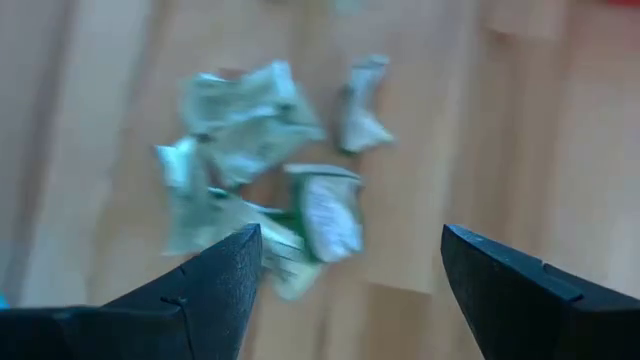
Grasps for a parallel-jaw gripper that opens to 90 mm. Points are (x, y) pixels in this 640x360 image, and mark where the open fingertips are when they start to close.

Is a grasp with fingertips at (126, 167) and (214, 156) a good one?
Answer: Yes

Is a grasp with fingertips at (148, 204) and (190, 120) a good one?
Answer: No

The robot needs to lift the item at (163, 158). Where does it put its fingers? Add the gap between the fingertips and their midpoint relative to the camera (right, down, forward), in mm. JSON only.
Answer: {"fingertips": [[139, 166], [201, 152]], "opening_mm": 36, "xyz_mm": [-81, -11, 172]}

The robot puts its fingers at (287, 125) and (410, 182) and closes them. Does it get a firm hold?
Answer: No

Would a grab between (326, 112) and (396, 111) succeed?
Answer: Yes

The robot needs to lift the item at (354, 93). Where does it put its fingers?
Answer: [[318, 113], [395, 105]]

